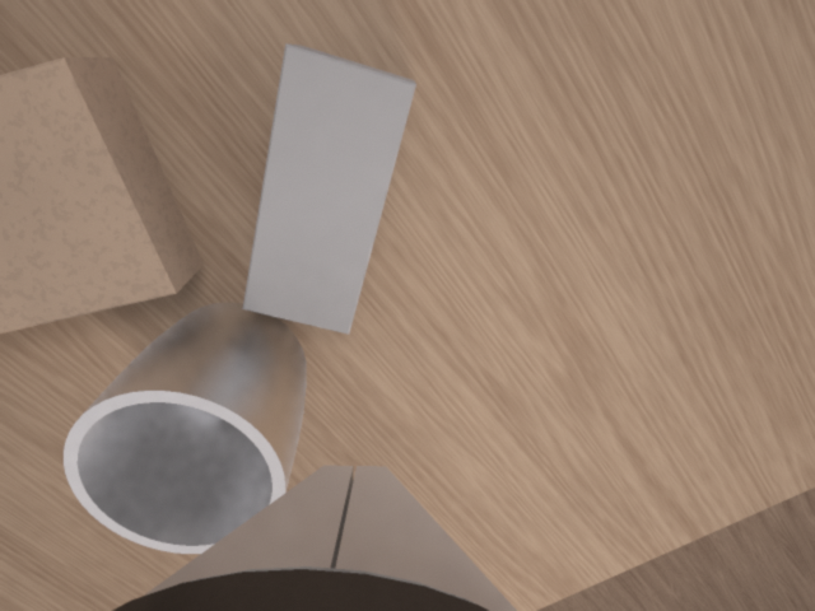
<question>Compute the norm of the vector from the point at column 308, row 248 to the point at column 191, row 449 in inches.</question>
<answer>4.2</answer>
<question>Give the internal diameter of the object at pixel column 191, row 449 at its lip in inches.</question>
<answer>2.4</answer>
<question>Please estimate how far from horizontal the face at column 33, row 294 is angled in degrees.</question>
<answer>0</answer>
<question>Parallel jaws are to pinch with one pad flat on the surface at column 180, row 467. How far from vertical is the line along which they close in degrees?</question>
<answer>87</answer>
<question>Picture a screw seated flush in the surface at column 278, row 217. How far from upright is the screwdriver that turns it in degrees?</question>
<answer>0</answer>
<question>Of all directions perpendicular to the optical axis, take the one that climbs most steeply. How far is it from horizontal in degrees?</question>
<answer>26</answer>
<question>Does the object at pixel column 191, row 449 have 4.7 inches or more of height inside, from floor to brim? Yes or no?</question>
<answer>no</answer>
